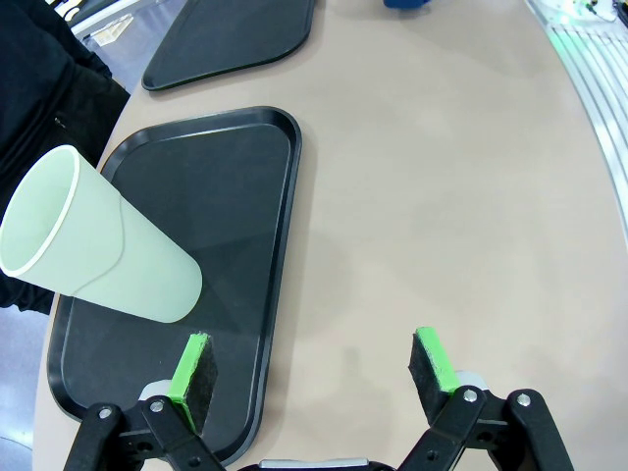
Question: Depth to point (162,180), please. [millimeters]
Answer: roughly 362 mm

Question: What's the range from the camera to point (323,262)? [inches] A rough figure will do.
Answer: roughly 11 in

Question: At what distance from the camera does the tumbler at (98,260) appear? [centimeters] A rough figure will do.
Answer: roughly 18 cm

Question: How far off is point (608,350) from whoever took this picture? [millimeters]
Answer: roughly 189 mm

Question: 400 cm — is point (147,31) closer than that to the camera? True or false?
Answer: true

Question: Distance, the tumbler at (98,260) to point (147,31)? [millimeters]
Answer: roughly 3189 mm

